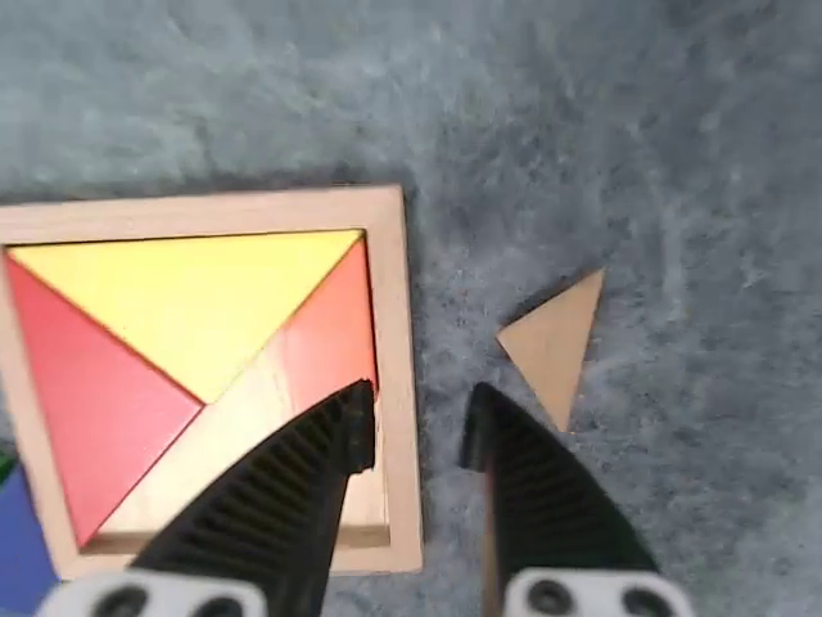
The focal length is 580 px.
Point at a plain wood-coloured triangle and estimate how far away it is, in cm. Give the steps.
Pixel: (556, 346)
Endpoints: (500, 331), (585, 351)
Size in the image = sqrt((585 - 500)^2 + (351 - 331)^2) = 87 px
Actual size: about 2.5 cm
Depth = focal length * actual size / size in the image = 580 * 2.5 / 87 = 16.7 cm
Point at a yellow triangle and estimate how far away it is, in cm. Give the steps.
Pixel: (194, 289)
Endpoints: (184, 238), (192, 392)
Size in the image = sqrt((192 - 184)^2 + (392 - 238)^2) = 154 px
Actual size: about 4.8 cm
Depth = focal length * actual size / size in the image = 580 * 4.8 / 154 = 18.1 cm
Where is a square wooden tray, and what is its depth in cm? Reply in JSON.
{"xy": [402, 321], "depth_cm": 17.1}
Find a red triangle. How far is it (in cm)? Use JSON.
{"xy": [91, 392], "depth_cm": 18.2}
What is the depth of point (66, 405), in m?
0.184
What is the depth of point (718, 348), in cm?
17.9
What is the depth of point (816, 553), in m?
0.200
